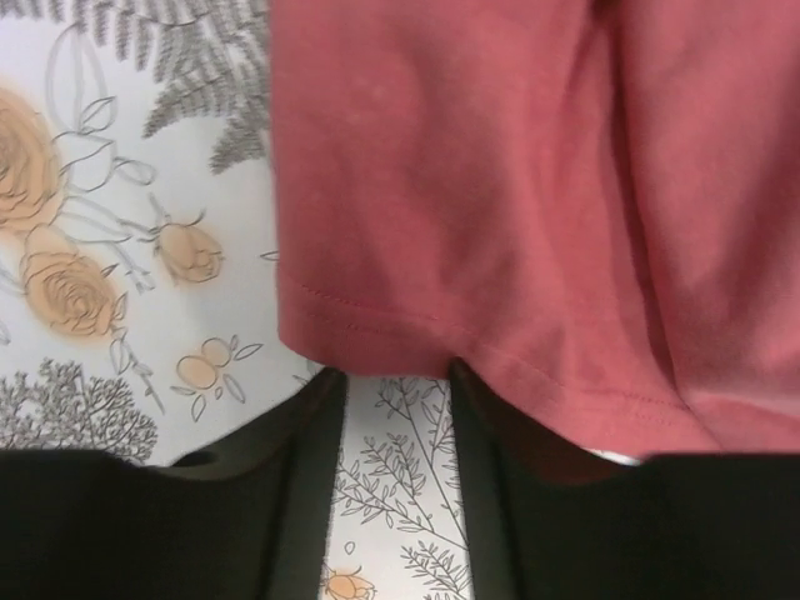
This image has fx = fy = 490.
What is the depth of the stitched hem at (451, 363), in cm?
15.2
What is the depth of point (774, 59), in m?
0.11
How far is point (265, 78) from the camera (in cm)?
12.3
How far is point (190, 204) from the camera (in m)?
0.13
